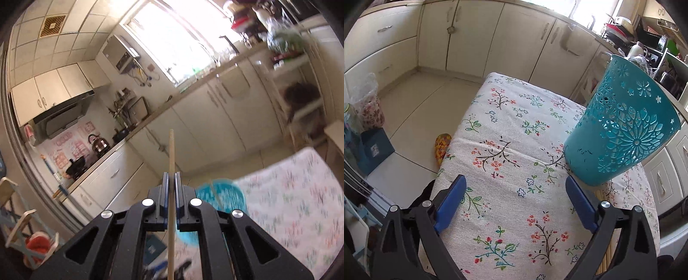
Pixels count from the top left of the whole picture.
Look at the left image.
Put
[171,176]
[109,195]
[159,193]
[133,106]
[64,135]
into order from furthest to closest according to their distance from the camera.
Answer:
[133,106] > [64,135] > [109,195] > [171,176] > [159,193]

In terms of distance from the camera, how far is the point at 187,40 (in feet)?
3.947

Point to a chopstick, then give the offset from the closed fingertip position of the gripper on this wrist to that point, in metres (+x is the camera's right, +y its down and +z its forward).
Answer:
[171, 151], offset (-0.002, -0.029, 0.028)

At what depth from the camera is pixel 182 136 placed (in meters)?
1.227

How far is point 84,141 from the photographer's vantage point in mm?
1564

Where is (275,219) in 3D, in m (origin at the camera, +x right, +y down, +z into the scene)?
(0.233, 0.169, 0.196)

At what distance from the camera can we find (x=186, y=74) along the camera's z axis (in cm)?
144.0

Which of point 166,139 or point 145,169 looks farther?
point 145,169

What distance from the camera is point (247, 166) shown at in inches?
38.02

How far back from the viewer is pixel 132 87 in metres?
1.716

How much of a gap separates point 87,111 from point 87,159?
30.04 inches

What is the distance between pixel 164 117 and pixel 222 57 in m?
0.908

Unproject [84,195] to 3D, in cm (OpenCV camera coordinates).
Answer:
(-80.0, 46.9, 95.1)

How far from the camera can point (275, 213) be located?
207mm

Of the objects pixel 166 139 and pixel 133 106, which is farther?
pixel 133 106

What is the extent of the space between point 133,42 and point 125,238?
1979 millimetres

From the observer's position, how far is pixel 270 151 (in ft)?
2.901

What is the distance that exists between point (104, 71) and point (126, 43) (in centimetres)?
67.5
